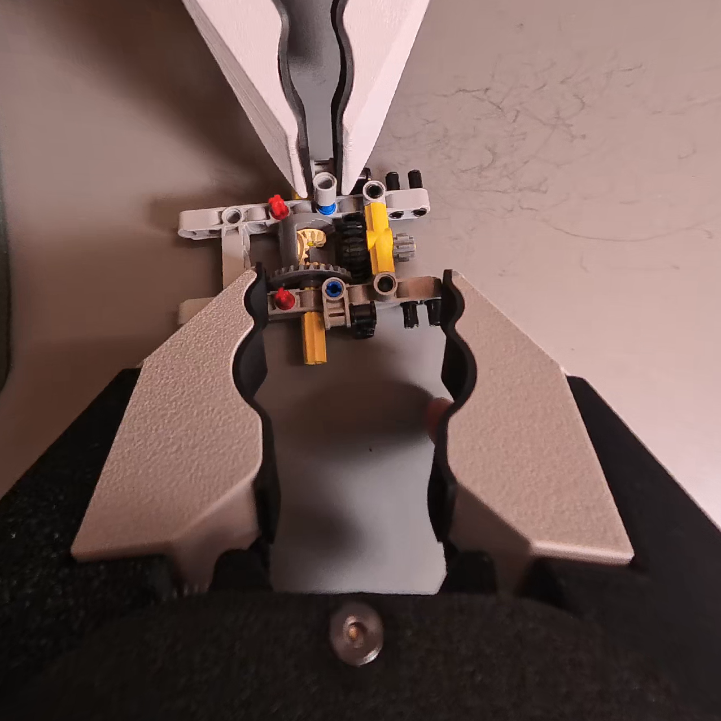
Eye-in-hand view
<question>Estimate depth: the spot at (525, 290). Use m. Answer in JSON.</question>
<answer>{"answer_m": 0.163}</answer>
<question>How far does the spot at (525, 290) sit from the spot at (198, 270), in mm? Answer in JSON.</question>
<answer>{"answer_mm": 121}</answer>
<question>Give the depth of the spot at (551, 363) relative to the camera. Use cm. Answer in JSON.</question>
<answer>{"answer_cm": 9.5}</answer>
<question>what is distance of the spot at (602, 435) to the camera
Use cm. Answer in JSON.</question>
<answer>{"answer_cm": 8.0}</answer>
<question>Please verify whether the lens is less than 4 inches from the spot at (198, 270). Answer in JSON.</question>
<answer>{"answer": false}</answer>
